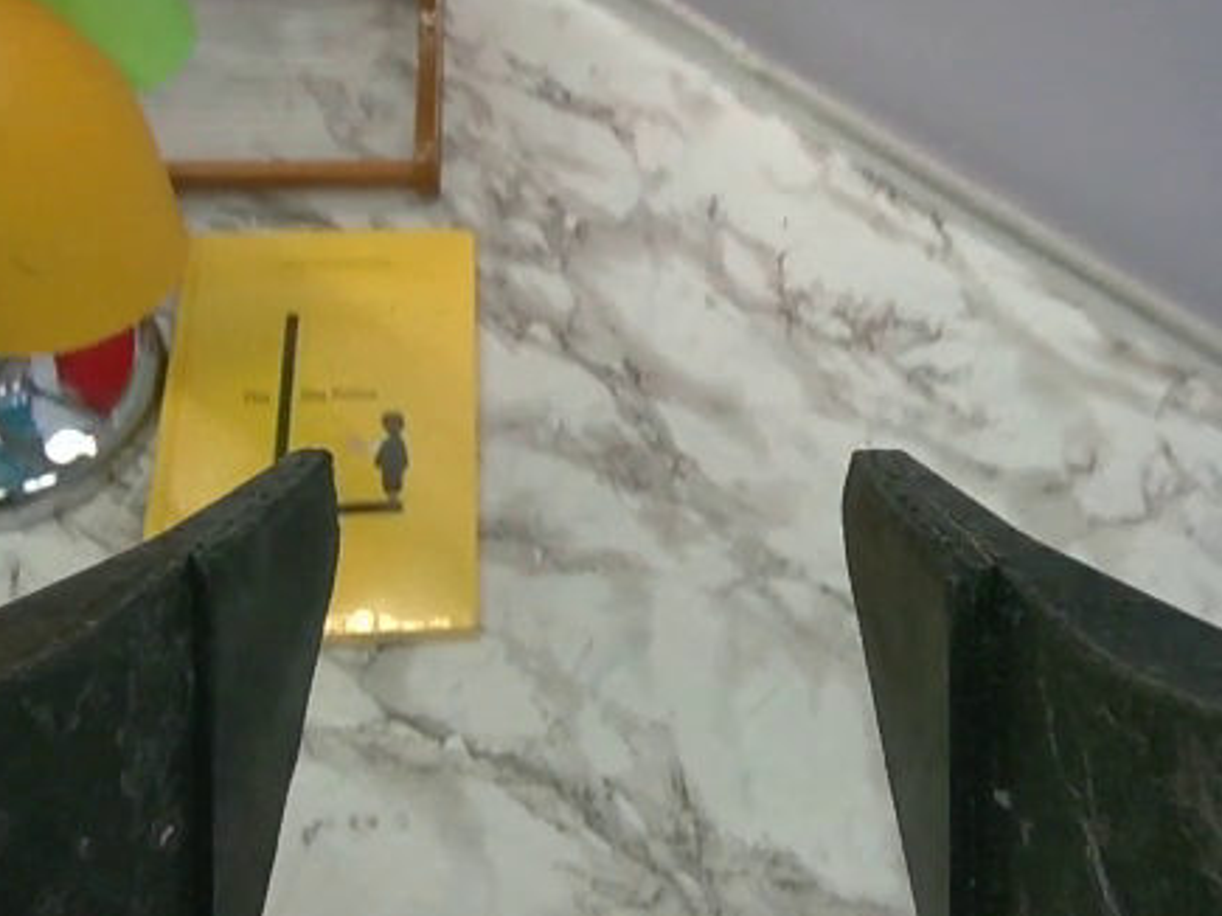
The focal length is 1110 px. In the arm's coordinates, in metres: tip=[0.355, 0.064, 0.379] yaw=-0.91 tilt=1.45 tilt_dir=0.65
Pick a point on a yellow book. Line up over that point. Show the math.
Yellow book: at (330, 341)
Spot straight below the gripper: (536, 855)
Offset right in the image ≈ -0.112 m
Offset up in the image ≈ 0.231 m
Image right, in the arm's axes = (cos(yaw), sin(yaw)) = (cos(-0.91), sin(-0.91)) = (0.614, -0.790)
Image up, in the arm's axes = (-sin(yaw), cos(yaw)) = (0.790, 0.614)
Move = offset right * image right + offset up * image up = -0.112 * (0.614, -0.790) + 0.231 * (0.790, 0.614) = (0.114, 0.230) m
New position = tip + move = (0.355, 0.064) + (0.114, 0.230) = (0.469, 0.294) m
Distance to move = sqrt(0.114^2 + 0.230^2) = 0.257 m
Already lined up (within 0.02 m)? 0.257 >= 0.02, so no
